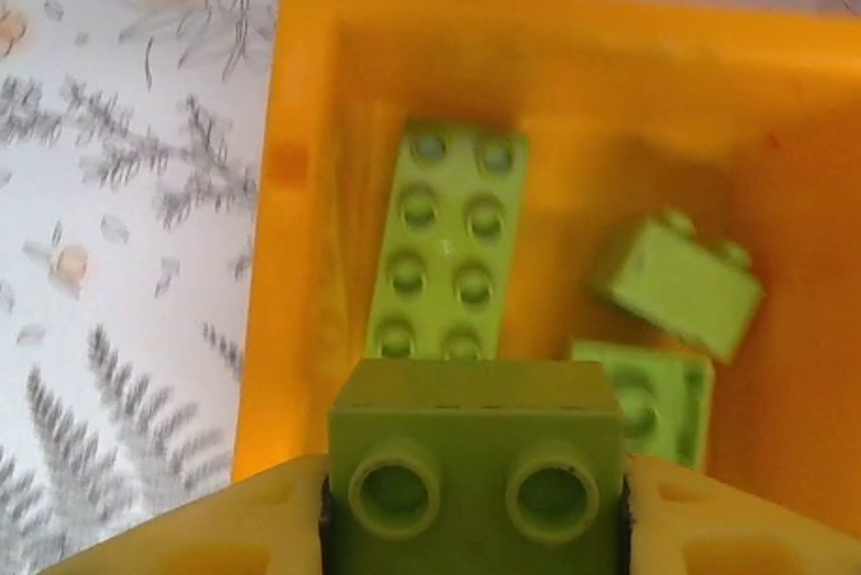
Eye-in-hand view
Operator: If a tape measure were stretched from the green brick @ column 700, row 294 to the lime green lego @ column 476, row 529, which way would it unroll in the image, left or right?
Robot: left
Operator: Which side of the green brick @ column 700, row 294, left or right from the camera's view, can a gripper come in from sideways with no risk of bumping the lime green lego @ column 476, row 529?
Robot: right
